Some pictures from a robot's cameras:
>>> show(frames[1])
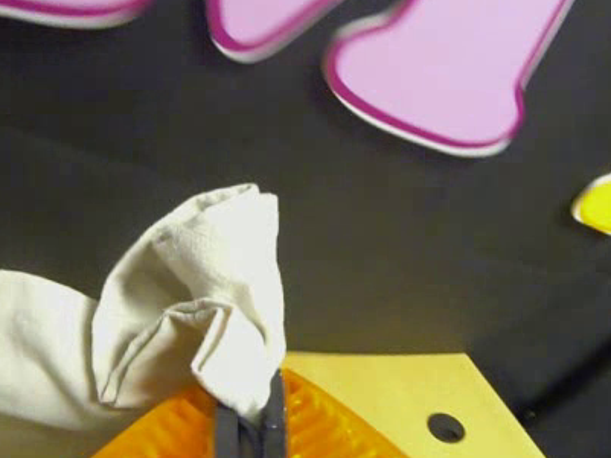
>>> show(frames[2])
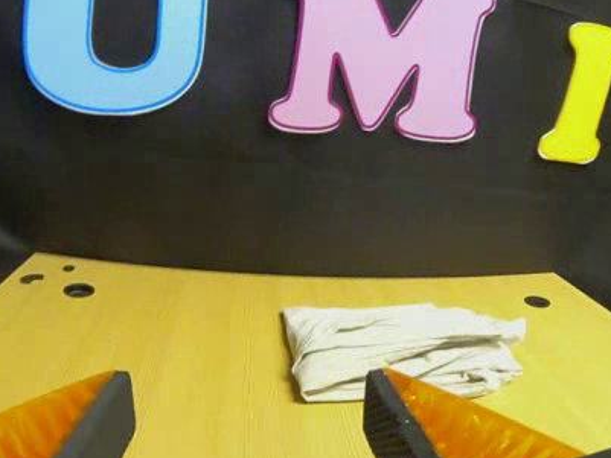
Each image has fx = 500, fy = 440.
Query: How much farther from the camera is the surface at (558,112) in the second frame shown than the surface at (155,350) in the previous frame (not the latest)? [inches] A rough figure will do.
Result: 23
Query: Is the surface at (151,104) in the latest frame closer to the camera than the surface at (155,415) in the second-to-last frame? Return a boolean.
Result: false
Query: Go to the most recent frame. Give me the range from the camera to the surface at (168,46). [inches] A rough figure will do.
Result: 23
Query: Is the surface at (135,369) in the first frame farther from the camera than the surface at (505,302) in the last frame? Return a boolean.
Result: false
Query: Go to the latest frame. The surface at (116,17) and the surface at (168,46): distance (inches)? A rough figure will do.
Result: 4
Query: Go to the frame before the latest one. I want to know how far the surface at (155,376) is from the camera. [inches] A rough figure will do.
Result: 6
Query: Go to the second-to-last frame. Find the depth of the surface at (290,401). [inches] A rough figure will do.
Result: 5
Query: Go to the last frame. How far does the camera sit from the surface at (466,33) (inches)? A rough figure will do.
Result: 25
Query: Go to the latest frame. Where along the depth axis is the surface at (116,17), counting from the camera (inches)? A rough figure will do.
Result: 22
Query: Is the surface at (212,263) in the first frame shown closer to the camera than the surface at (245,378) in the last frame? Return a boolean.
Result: true
